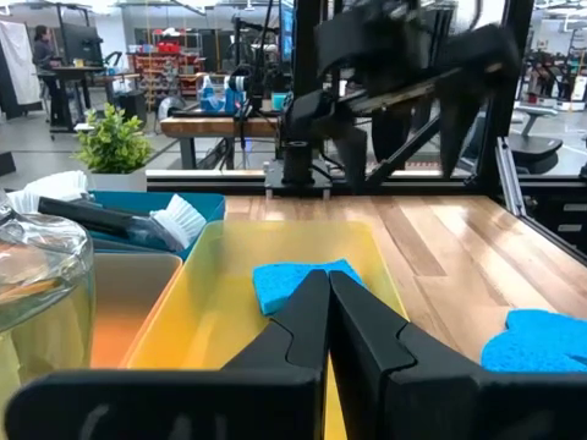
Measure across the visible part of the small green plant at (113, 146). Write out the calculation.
Actual size ≈ 10.3 cm
Edges: (101, 173), (125, 121)
Size in pixels = √((125 - 101)² + (173 - 121)²) = 57 px
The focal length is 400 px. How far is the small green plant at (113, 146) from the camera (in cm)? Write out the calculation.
Depth = focal length × actual size / size in pixels = 400 × 10.3 / 57 = 72.3 cm
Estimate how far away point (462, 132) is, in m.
0.311
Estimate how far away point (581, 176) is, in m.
0.939
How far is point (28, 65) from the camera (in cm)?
392.9
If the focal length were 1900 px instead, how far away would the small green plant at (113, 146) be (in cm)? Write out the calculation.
Depth = focal length × actual size / size in pixels = 1900 × 10.3 / 57 = 343.3 cm
